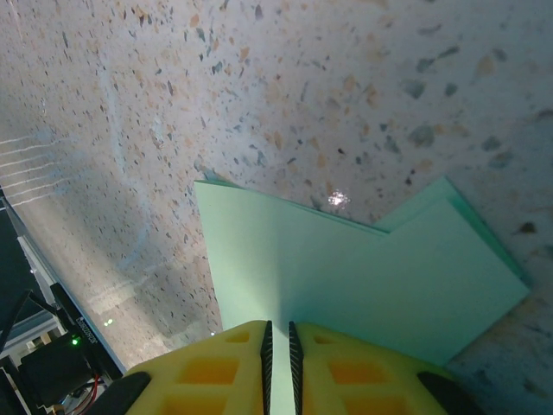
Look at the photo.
[INFO] dist the bench at (259, 86) to the surface at (275, 284) (inches): 2.0
[INFO] the surface at (117, 115) z distance from camera (inches): 4.8
[INFO] the bench at (259, 86) depth (from camera) (inches): 2.7
